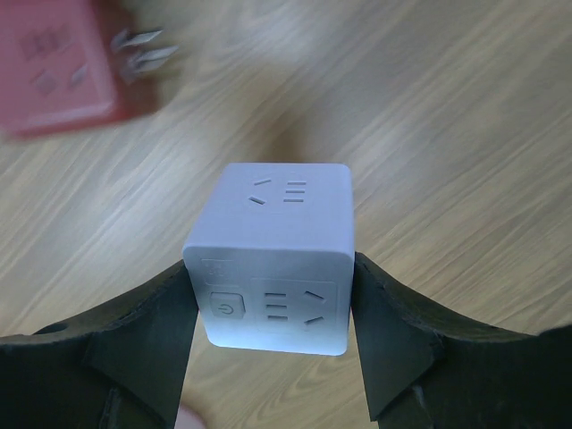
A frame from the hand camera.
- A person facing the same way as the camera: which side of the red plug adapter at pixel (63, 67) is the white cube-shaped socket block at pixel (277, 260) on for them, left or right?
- Right.
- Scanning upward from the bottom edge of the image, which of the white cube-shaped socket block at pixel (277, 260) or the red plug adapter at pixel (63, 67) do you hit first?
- The white cube-shaped socket block.
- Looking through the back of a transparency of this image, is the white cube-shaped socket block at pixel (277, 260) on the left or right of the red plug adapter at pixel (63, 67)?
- Left.
